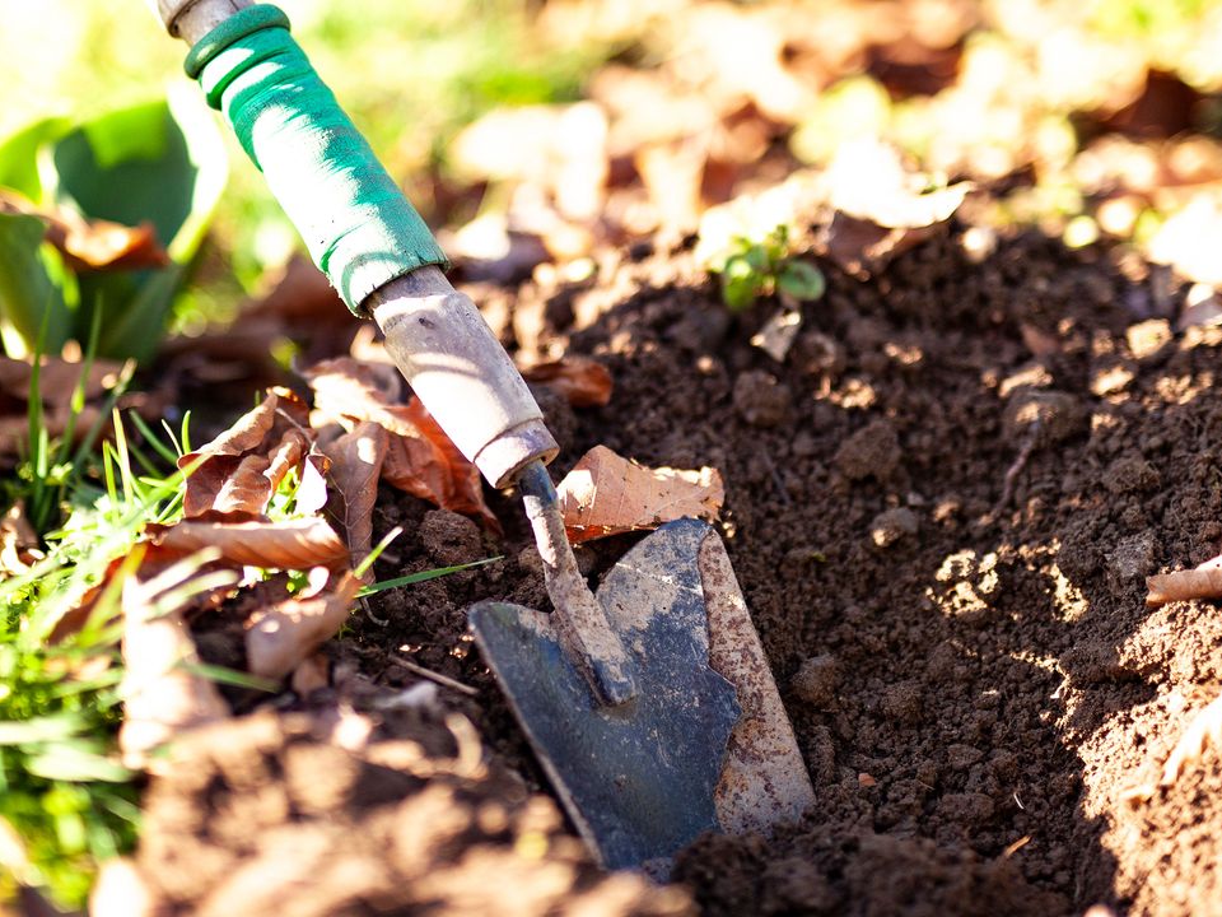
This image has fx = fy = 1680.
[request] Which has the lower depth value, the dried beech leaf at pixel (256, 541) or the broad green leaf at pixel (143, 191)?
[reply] the dried beech leaf
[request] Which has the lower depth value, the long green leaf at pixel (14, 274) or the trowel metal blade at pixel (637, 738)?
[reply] the trowel metal blade
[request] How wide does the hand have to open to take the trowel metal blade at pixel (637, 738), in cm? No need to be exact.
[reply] 9 cm
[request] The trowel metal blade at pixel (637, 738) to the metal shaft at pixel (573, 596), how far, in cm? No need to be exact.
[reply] 5 cm
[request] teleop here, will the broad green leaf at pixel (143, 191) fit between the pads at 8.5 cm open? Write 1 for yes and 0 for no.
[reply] 1
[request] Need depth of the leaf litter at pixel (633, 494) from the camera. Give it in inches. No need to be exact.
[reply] 22 in
